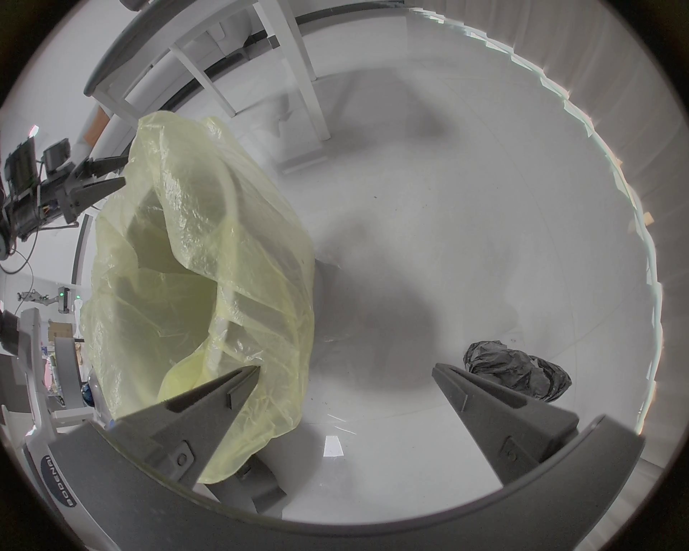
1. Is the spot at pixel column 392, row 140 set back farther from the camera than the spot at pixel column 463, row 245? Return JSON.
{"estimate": true}
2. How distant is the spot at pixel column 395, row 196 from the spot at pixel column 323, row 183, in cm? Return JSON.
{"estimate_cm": 15.0}
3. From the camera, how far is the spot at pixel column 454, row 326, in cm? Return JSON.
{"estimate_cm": 27.1}
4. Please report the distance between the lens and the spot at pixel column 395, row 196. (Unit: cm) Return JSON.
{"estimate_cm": 32.7}
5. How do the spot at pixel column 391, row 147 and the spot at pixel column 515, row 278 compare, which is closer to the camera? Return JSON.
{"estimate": "spot at pixel column 515, row 278"}
